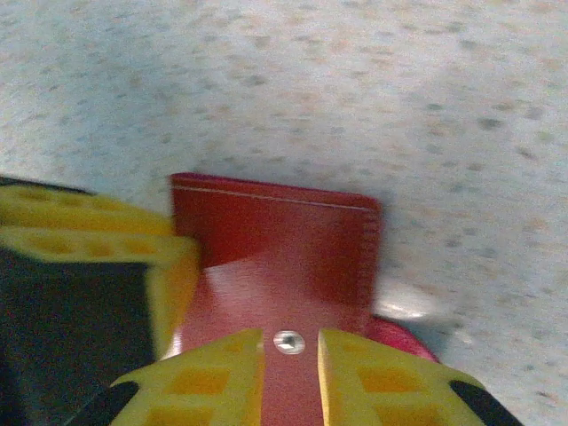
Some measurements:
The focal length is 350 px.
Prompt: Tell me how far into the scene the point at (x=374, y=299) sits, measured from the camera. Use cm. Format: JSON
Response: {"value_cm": 11.6}

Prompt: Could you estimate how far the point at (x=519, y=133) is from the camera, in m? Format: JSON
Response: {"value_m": 0.089}

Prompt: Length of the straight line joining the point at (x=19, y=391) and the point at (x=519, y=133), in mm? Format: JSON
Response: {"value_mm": 138}

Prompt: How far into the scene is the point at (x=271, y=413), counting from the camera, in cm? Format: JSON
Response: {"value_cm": 12.8}

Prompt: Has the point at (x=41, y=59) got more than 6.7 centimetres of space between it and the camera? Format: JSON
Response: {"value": true}

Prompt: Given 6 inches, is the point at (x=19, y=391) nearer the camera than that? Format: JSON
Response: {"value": true}

